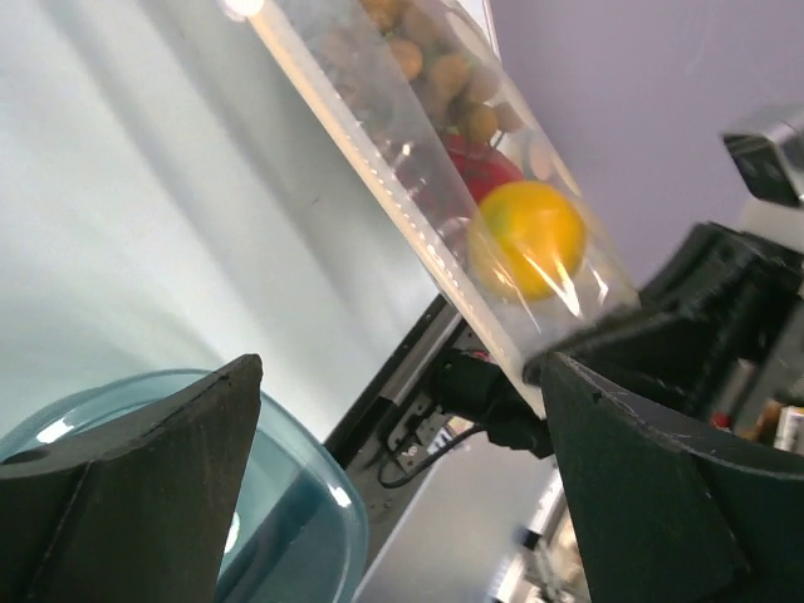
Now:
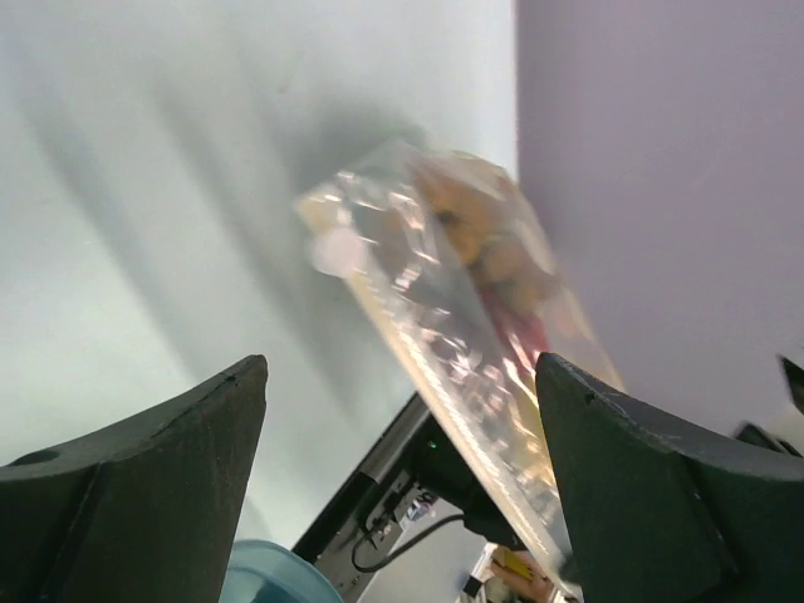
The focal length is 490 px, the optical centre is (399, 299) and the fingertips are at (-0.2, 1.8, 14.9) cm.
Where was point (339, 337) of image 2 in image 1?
[334, 230]
